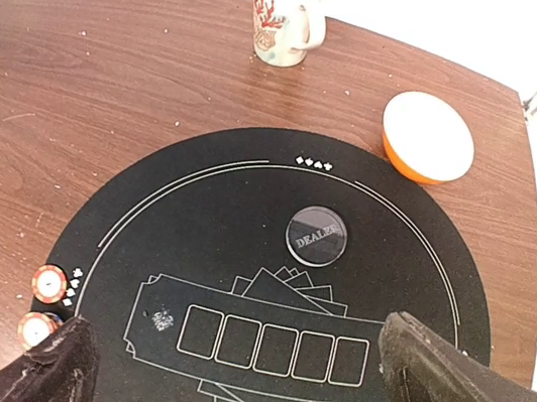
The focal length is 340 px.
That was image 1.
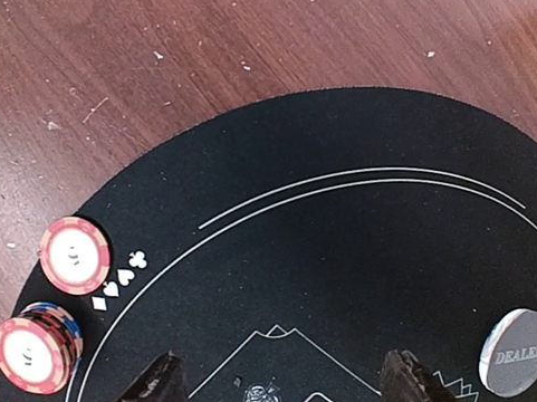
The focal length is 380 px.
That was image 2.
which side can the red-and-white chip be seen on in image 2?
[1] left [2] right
1
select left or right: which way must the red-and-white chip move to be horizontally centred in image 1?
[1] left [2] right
2
